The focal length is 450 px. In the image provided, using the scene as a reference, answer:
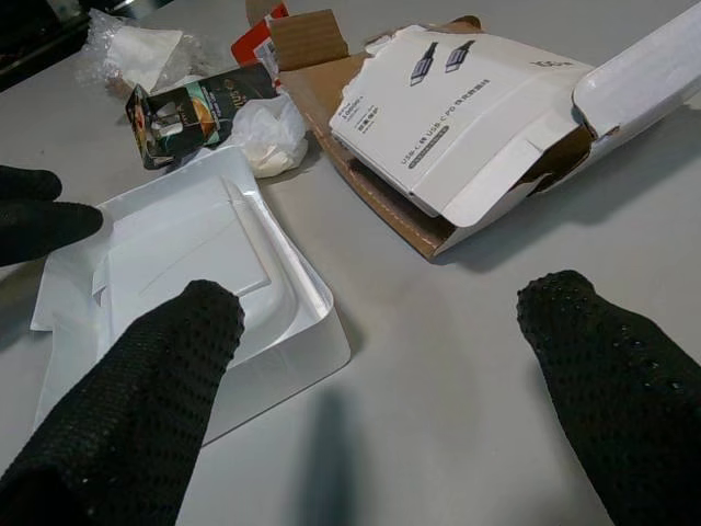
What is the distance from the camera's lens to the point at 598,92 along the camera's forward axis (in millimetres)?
138

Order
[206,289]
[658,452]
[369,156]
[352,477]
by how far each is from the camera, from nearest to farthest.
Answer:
[658,452], [206,289], [352,477], [369,156]

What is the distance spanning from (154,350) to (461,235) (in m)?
0.12

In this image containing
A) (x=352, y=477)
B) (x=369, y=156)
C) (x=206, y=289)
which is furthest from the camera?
(x=369, y=156)

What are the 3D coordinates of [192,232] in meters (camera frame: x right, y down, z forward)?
(-0.067, -0.011, 0.192)

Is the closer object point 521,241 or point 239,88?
point 521,241

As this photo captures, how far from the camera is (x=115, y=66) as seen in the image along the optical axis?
1.109 ft

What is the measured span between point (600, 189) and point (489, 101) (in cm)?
5.7

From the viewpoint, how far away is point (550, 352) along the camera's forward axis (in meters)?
0.09

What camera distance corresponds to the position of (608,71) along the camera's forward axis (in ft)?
0.45

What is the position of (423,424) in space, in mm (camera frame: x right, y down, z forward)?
(23, 50, 133)

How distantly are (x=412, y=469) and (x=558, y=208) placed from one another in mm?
112

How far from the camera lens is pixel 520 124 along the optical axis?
0.478 ft

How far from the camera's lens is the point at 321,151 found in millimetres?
284

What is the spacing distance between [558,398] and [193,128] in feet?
0.81

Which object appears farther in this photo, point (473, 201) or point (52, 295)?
point (52, 295)

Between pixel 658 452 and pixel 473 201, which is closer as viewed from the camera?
pixel 658 452

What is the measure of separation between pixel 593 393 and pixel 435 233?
0.11 metres

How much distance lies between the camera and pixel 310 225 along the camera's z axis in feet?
0.73

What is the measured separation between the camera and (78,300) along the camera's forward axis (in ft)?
0.67

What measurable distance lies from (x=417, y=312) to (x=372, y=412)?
0.132 feet

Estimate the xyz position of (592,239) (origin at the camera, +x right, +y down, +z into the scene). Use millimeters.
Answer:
(87, -6, 157)

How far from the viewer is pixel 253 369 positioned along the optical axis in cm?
13.8
